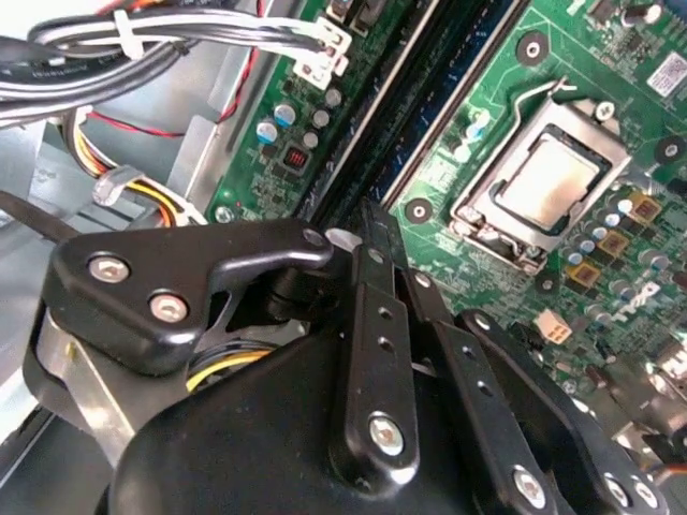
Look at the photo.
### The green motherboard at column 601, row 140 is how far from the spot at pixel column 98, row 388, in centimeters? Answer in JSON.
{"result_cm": 19}

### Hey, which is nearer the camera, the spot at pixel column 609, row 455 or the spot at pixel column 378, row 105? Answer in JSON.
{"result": "spot at pixel column 609, row 455"}

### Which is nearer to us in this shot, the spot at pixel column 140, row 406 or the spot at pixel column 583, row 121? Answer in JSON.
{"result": "spot at pixel column 140, row 406"}

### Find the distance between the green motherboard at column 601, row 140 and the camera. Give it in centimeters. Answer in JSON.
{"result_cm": 17}

